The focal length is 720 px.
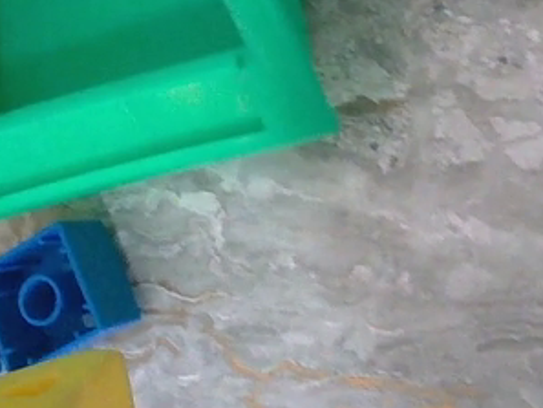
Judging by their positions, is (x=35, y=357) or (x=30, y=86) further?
(x=30, y=86)

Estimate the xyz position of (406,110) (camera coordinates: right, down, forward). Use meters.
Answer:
(0.036, -0.025, 0.187)

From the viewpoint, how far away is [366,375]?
7.55 inches

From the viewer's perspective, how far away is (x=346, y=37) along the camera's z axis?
0.193 m

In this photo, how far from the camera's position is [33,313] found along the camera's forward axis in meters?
0.204

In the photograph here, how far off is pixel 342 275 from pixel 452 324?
3.1cm

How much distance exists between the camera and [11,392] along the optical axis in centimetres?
8.4

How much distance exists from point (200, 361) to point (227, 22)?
9.6 cm

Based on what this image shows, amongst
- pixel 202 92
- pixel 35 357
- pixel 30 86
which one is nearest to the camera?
pixel 202 92

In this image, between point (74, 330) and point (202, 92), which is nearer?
point (202, 92)

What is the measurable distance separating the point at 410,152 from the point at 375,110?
0.015m

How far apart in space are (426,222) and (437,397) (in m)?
0.044

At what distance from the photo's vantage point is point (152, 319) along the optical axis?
215 millimetres

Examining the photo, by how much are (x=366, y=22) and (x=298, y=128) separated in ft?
0.153

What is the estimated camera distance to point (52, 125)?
0.569 feet

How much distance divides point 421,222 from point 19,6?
0.471ft

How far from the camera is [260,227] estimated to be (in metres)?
0.203

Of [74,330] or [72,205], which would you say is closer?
[74,330]

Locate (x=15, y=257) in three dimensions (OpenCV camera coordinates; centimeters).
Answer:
(-6.8, 1.4, 20.4)

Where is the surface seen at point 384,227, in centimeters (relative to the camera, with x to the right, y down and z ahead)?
(3.0, 0.6, 19.0)

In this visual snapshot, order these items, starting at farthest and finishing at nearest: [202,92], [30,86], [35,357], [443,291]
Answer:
[30,86] → [35,357] → [443,291] → [202,92]

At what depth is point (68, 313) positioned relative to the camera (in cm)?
20.1

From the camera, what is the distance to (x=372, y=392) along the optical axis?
7.52 inches
